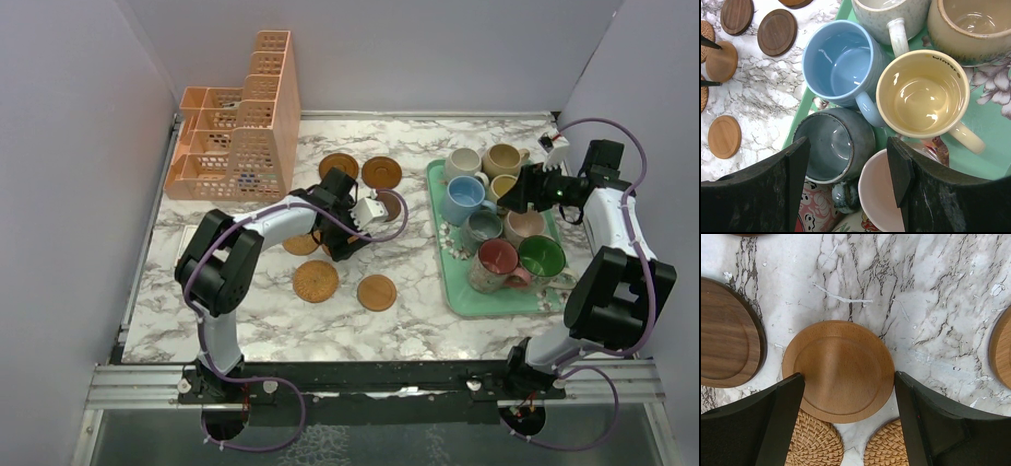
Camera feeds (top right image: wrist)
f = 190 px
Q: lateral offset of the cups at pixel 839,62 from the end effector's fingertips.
Left by 1.8 centimetres

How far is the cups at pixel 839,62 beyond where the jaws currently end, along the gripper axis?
16.9 centimetres

